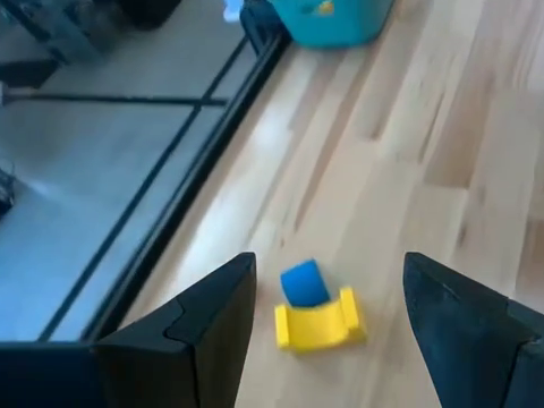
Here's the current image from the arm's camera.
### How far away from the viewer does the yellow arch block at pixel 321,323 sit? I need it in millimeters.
The depth is 271 mm.

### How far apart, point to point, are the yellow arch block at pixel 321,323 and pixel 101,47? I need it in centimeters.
I get 376.5 cm.

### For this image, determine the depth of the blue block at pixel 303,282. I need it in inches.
Depth: 11.3 in.

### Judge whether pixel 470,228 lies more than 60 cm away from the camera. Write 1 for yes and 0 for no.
0

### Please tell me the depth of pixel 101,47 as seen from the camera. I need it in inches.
132.7 in.

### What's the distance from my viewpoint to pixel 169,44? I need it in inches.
It's about 110.9 in away.

